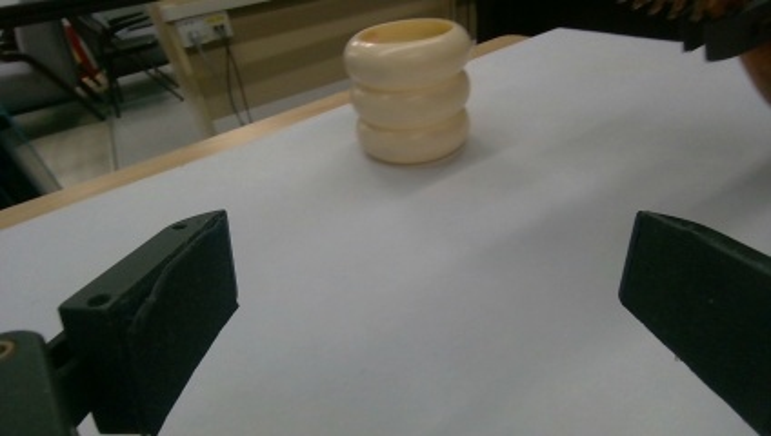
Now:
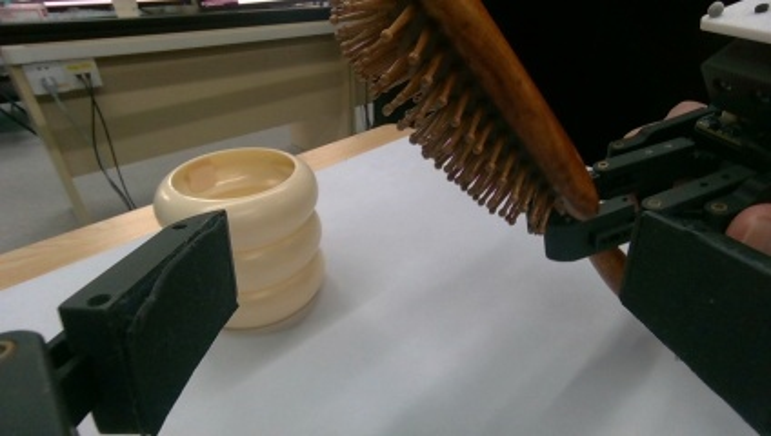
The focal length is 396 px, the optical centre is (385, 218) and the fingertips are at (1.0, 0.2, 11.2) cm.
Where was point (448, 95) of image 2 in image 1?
out of view
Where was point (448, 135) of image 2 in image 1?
out of view
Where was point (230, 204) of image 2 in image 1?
[401, 48]
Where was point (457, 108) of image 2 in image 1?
out of view
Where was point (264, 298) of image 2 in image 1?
[419, 138]
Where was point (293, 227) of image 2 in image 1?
[448, 75]
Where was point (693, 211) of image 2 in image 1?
out of view
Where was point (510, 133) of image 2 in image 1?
out of view
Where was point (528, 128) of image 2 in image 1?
out of view
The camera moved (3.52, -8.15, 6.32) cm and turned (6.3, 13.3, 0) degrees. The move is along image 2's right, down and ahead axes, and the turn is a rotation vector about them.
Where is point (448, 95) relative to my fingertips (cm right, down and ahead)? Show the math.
In image 1: out of view, so can't triangulate
Estimated depth ≈ 13.0 cm
Right of the camera = (x - centre x) · depth / focal length = (448 - 385) · 13.0 / 396 = 2.1 cm
Down from the camera = (y - centre y) · depth / focal length = (95 - 218) · 13.0 / 396 = -4.0 cm
Offset = (right, down, depth) - fingertips = (2.1, -4.0, 13.0) - (1.0, 0.2, 11.2) = (1.1, -4.2, 1.8) cm
If I closed now, would that point be between the fingertips? no
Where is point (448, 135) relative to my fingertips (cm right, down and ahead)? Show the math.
In image 1: out of view, so can't triangulate
Estimated depth ≈ 14.1 cm
Right of the camera = (x - centre x) · depth / focal length = (448 - 385) · 14.1 / 396 = 2.2 cm
Down from the camera = (y - centre y) · depth / focal length = (135 - 218) · 14.1 / 396 = -3.0 cm
Offset = (right, down, depth) - fingertips = (2.2, -3.0, 14.1) - (1.0, 0.2, 11.2) = (1.2, -3.2, 2.9) cm
If I closed now, would that point be between the fingertips? no
